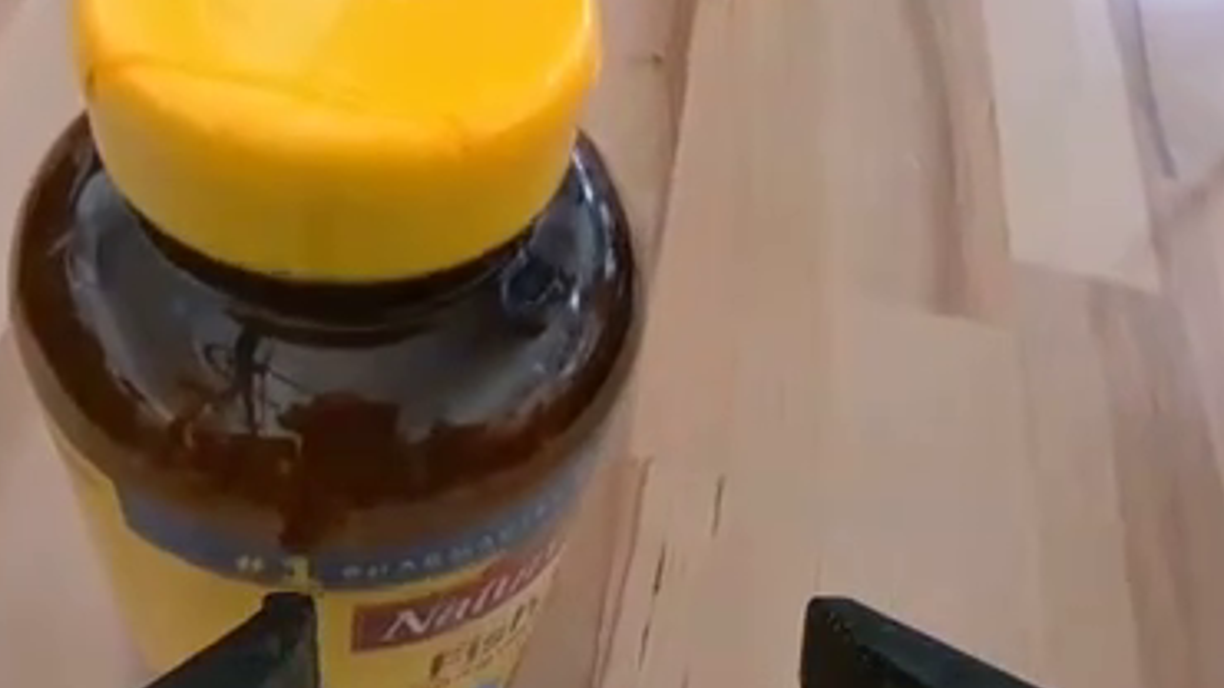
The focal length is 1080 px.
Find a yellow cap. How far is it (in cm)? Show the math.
Pixel: (339, 21)
Edge pixels: (81, 66), (597, 66)
Size in the image = 597 - 81 = 516 px
Real size ≈ 4.4 cm
Depth = focal length · real size / size in the image = 1080 · 4.4 / 516 = 9.2 cm
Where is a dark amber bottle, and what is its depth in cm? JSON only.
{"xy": [325, 262], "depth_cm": 9.3}
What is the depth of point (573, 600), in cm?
21.5
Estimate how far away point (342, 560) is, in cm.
11.3
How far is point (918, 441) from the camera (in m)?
0.25
